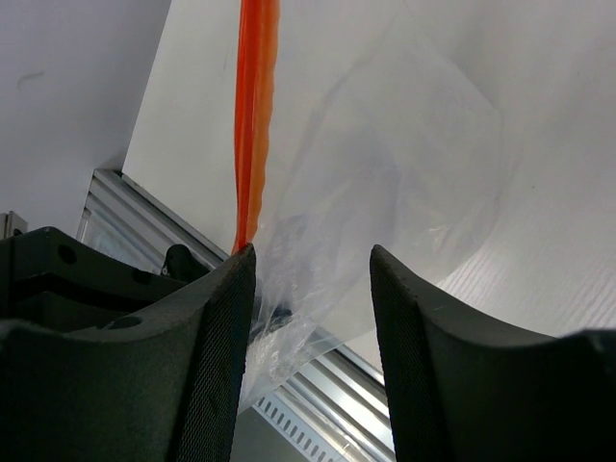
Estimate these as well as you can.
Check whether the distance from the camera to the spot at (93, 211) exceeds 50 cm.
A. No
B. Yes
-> B
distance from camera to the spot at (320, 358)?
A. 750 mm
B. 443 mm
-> B
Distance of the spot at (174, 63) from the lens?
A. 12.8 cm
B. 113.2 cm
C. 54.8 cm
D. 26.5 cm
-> C
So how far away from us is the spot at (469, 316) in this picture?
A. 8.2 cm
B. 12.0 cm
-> A
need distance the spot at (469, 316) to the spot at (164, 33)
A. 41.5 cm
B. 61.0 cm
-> B
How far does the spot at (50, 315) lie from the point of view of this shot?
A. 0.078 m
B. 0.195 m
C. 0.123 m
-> C
